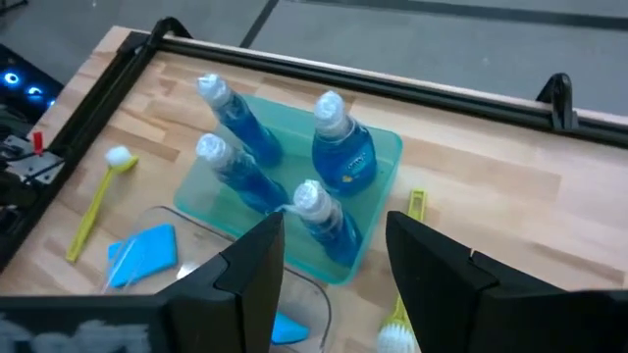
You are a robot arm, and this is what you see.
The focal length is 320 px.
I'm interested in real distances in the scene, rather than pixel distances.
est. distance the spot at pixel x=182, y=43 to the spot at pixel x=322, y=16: 136.4 centimeters
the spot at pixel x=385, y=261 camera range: 38.5 centimeters
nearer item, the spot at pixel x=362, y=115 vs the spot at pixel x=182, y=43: the spot at pixel x=362, y=115
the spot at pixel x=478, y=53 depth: 141.8 centimeters
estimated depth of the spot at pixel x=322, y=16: 179.9 centimeters
